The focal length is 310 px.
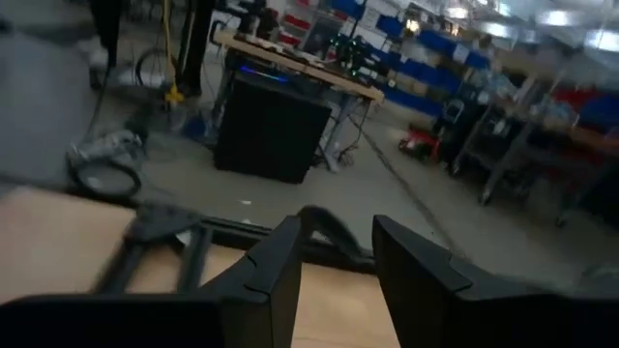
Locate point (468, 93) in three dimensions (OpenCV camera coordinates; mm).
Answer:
(1807, -967, 3583)

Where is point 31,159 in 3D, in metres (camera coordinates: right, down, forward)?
(-1.289, -0.080, 1.426)

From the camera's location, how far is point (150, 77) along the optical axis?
2.183 meters

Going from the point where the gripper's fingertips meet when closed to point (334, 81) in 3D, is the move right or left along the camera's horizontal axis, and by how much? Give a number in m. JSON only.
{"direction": "right", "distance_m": 0.149}

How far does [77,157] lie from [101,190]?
285 millimetres

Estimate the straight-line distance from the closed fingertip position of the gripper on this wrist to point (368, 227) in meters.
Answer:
1.995

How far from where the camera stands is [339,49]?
276.9cm

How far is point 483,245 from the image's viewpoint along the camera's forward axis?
243.8 centimetres

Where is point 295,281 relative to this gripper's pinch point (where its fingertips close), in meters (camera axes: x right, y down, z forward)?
(-0.015, 0.010, -0.022)

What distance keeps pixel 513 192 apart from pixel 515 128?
36.00 inches

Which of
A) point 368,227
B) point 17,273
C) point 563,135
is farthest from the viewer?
point 563,135

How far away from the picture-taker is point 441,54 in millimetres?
4476

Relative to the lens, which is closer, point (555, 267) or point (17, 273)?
point (17, 273)

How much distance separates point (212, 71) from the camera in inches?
135.09

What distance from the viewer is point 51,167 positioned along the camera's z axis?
4.685ft

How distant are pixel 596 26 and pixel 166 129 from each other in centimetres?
500.7

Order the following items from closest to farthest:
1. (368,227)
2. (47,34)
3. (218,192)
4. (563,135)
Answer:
1. (218,192)
2. (368,227)
3. (47,34)
4. (563,135)

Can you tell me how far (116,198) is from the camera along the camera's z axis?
55.58 inches

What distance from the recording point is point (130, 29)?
2.925 meters

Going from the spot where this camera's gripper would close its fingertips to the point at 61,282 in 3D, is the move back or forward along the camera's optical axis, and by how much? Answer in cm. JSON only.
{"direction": "forward", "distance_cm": 13.5}

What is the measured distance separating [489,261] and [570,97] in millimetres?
2996

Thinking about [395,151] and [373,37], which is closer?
[395,151]

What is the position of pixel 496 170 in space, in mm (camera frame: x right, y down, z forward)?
(1911, -69, 3212)

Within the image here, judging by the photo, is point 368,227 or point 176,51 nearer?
point 368,227

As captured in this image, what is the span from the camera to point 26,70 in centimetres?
216.9

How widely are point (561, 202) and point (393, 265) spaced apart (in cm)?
456.2

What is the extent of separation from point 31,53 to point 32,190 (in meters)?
3.012
